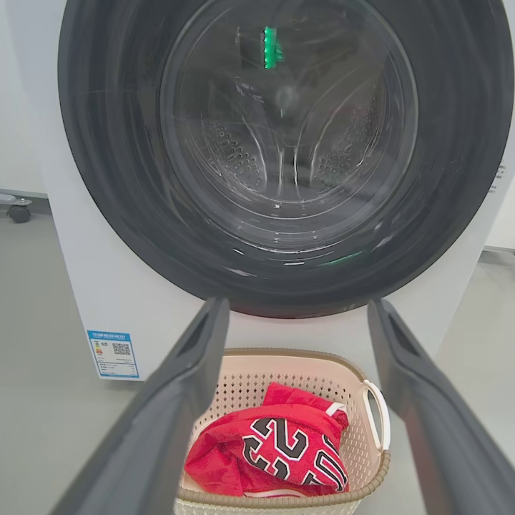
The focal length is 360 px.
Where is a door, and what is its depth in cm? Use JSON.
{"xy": [461, 164], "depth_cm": 40.2}
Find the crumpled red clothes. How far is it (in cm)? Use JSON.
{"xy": [268, 451], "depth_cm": 45.6}
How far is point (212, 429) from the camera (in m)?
0.487
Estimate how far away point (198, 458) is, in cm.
48.5
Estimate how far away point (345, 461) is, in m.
0.499
